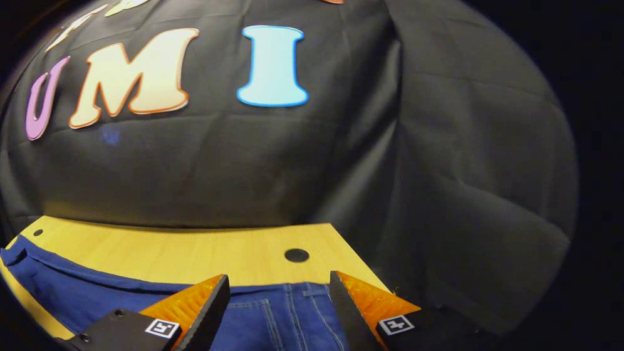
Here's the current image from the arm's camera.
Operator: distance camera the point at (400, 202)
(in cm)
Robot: The camera is 68.7 centimeters from the point at (400, 202).
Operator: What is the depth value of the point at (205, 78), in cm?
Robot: I'd estimate 34.3 centimeters.
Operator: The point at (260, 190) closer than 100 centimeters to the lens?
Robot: Yes.
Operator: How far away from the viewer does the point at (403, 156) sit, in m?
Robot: That's 0.662 meters.
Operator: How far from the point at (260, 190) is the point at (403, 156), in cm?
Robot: Looks like 50.3 centimeters.
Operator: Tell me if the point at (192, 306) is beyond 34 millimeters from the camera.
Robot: Yes.
